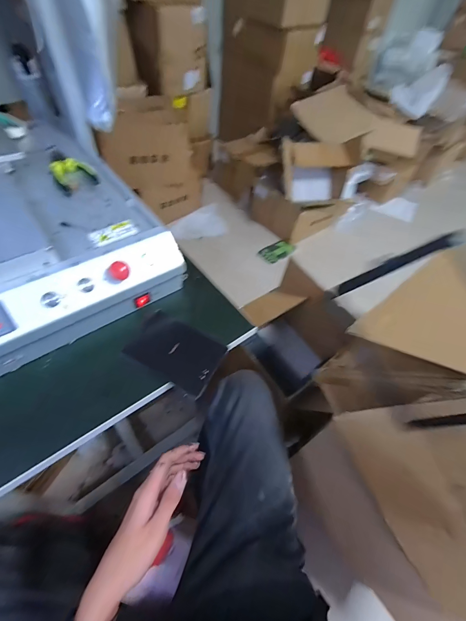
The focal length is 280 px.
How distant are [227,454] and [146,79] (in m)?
1.93

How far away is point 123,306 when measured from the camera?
0.48m

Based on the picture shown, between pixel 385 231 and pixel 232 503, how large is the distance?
2.05 metres

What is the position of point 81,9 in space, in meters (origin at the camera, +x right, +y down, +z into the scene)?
(-0.264, -0.524, 0.491)

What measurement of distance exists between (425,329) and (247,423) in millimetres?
336

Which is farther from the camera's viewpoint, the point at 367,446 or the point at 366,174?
the point at 366,174

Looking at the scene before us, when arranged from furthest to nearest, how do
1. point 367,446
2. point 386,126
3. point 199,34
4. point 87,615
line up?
point 386,126 → point 199,34 → point 367,446 → point 87,615

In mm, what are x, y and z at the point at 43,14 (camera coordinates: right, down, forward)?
(-326, -511, 487)

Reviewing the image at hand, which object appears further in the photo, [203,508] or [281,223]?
[281,223]

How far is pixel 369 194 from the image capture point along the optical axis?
7.133 feet

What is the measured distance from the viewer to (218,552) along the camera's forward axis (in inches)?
16.51

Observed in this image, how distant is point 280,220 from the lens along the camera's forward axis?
1.78 metres

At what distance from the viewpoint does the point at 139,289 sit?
0.47 meters

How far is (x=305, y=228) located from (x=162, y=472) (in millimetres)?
1736

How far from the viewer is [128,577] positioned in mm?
273

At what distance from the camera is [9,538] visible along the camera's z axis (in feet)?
1.46

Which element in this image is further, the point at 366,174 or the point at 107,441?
the point at 366,174

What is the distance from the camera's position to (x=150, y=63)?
1.51 metres

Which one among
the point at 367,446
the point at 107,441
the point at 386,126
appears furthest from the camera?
the point at 386,126

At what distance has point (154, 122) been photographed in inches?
53.51

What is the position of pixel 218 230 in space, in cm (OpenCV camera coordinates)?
(-9.2, -49.7, 175.9)

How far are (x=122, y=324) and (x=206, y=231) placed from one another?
1.34 m

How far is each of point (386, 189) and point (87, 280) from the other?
246.3 centimetres
